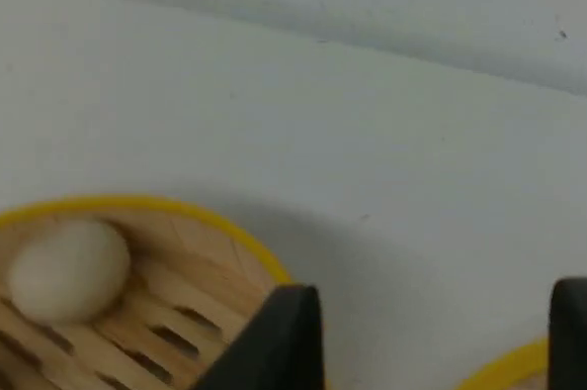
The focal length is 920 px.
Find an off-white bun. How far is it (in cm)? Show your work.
Position in the image: (67, 276)
Edges: (8, 271), (128, 271)
Size in pixels = 128 - 8 = 120 px
Actual size: about 5.3 cm
Depth = focal length * actual size / size in pixels = 920 * 5.3 / 120 = 40.6 cm
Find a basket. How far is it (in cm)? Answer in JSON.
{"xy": [80, 382], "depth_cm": 39.5}
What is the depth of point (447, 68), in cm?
59.1
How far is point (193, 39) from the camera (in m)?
0.63
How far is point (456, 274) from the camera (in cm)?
46.5
